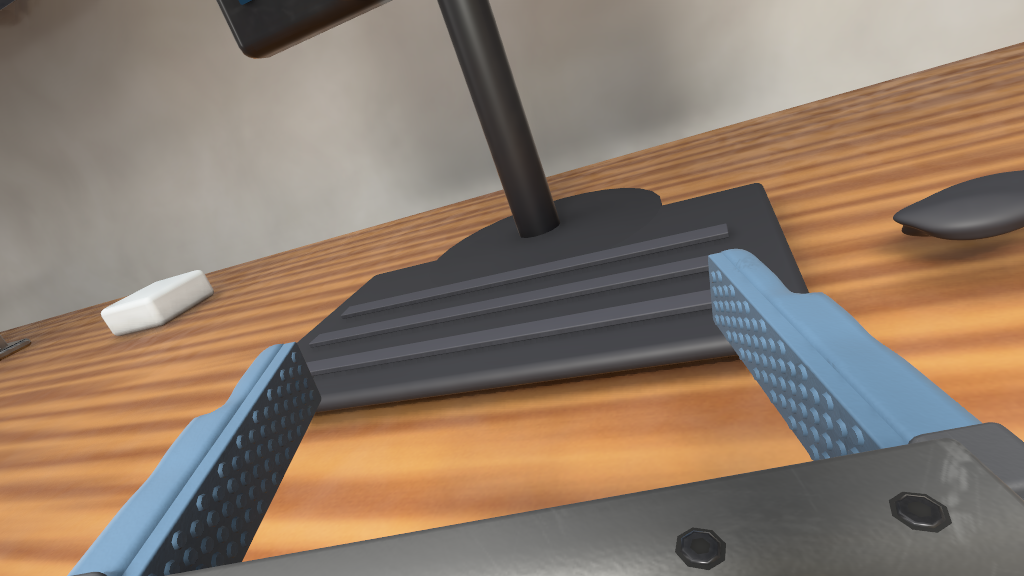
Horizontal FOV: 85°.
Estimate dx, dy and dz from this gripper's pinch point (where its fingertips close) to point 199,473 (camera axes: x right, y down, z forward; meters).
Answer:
(-0.058, 0.024, -0.045)

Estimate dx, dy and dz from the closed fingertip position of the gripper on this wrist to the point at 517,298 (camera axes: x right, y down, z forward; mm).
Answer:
(7, -3, 327)

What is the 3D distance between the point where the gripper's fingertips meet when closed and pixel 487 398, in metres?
0.26

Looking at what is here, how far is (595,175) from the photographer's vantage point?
95.4 cm

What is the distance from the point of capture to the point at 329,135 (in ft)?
5.23

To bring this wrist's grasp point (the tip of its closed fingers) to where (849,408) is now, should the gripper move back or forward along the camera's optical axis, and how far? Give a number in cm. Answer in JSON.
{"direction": "back", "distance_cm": 6.7}

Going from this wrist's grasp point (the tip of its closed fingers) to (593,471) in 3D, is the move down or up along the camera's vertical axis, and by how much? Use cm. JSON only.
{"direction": "down", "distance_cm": 8.7}

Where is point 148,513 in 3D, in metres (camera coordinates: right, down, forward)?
(-0.064, 0.040, 0.098)

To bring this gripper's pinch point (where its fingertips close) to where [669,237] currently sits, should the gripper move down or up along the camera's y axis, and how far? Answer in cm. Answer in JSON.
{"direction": "up", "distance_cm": 5.5}

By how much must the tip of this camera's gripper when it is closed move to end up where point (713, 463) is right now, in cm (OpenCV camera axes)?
(10.2, 7.5, 12.4)

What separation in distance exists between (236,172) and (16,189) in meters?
0.98

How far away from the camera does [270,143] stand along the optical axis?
1657 mm

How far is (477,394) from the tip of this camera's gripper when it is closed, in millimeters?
272

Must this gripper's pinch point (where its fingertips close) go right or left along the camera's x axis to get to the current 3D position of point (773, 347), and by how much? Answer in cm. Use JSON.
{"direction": "right", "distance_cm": 5.3}

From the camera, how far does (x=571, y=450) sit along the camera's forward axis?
0.32m

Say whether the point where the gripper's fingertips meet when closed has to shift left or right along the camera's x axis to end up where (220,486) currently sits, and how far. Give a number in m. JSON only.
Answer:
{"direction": "left", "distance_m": 0.054}

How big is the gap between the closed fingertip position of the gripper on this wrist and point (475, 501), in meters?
0.19

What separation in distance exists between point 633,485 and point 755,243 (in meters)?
0.24

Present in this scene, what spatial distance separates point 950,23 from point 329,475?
4.592 feet

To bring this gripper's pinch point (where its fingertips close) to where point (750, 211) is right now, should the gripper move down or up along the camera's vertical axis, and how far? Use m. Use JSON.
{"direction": "up", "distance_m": 0.079}
